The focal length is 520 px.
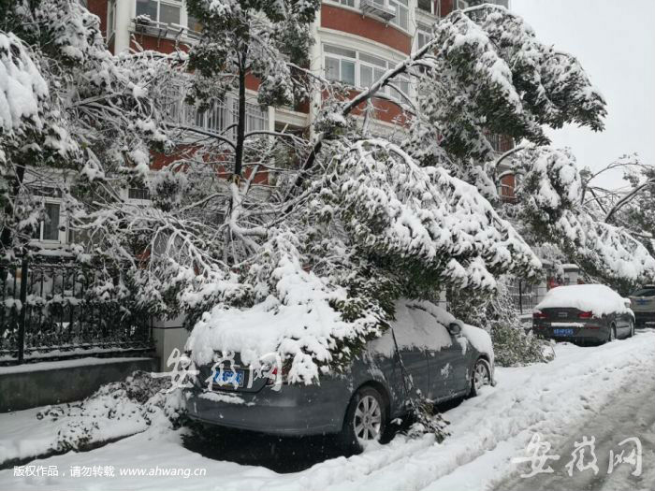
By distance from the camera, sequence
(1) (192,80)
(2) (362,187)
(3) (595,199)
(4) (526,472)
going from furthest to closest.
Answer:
(3) (595,199)
(1) (192,80)
(2) (362,187)
(4) (526,472)

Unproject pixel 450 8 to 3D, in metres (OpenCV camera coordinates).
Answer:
(5.81, -11.18, 24.33)

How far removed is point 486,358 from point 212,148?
21.1ft

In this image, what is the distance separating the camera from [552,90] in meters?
7.89

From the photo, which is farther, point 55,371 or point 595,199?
point 595,199

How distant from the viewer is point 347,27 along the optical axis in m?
17.3

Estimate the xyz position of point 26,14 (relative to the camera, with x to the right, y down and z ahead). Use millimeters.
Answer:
(-3849, -2957, 6590)

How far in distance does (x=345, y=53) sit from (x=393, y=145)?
39.3 feet

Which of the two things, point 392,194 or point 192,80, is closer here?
point 392,194

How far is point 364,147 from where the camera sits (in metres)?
6.61

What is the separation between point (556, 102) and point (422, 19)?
16031mm

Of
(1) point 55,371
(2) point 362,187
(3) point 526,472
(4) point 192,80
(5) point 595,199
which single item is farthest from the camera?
(5) point 595,199

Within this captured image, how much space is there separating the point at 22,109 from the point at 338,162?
11.8ft

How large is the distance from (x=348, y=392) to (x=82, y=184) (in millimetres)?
4787

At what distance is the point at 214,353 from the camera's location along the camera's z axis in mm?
5039

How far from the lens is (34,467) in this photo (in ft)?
16.1

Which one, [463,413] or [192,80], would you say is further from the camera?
[192,80]

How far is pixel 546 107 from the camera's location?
7.67 metres

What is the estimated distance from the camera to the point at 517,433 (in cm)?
589

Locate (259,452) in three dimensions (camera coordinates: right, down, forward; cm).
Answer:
(-70, 212, 528)

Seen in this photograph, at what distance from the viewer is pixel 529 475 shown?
4.68m

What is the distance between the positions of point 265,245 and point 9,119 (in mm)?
3207

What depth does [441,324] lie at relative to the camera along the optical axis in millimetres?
6977
